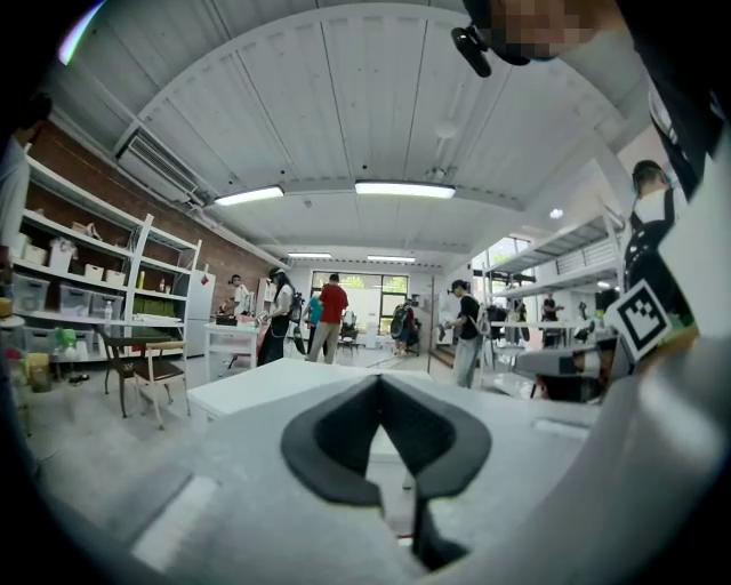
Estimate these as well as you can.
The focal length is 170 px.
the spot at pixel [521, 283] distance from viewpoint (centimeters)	527
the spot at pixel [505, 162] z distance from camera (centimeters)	144
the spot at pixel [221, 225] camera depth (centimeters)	267
